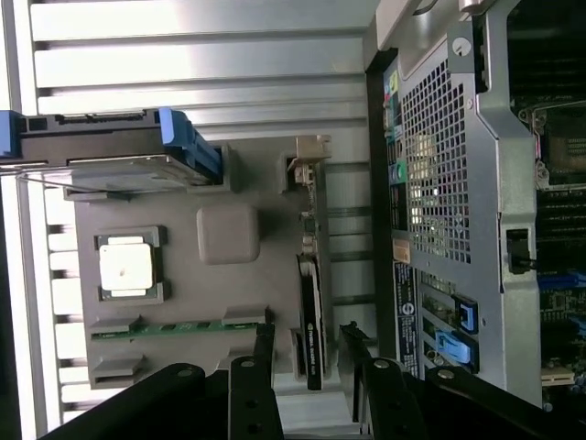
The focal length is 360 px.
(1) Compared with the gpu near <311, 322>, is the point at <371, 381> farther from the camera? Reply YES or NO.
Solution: NO
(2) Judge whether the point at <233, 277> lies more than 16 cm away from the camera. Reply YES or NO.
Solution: YES
